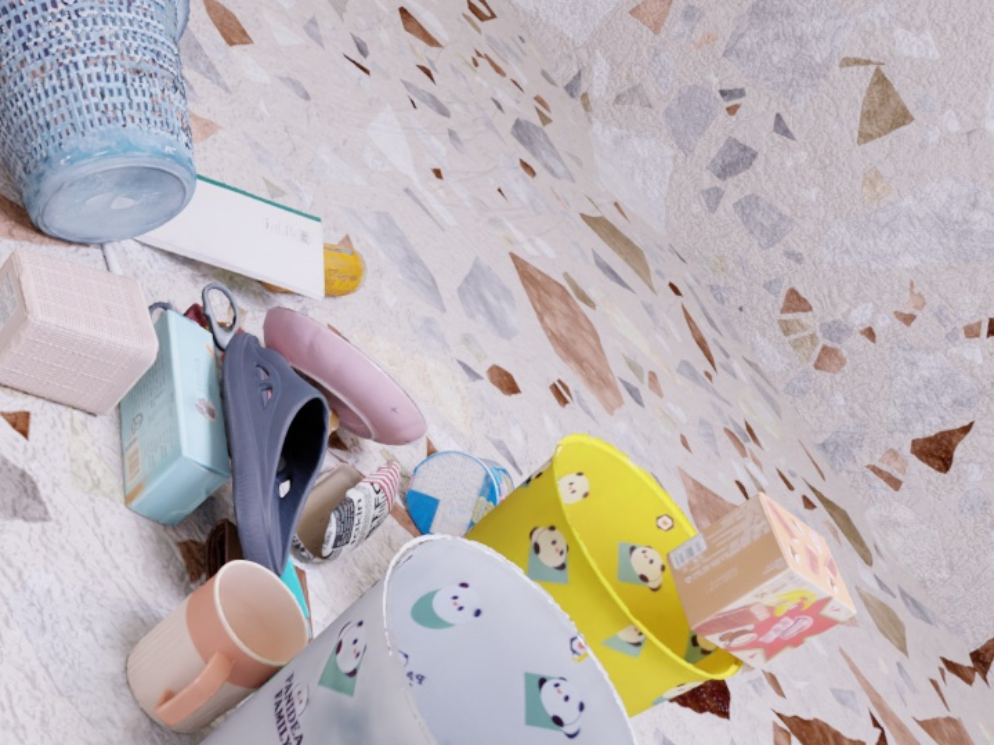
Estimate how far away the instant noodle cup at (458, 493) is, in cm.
133.2
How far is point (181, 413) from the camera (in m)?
1.016
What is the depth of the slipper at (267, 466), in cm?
102.4
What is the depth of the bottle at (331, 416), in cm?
118.5
